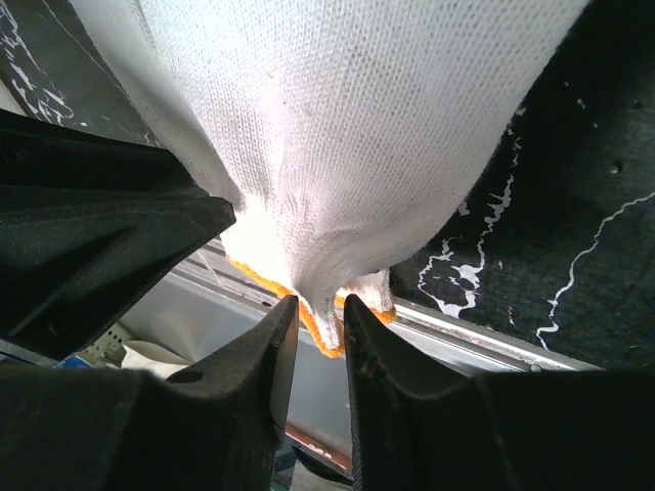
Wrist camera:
the spot at (165, 198) z-depth: 0.135 m.
closest to lens, the spot at (489, 64) or the spot at (572, 342): The spot at (489, 64).
the spot at (76, 79) minus the spot at (443, 127) depth: 0.093 m.
straight-line distance the spot at (489, 64) to the spot at (460, 264): 0.082 m.
nearer of the spot at (460, 264) and the spot at (177, 74): The spot at (177, 74).
distance the spot at (177, 74) to the spot at (76, 79): 0.095 m.
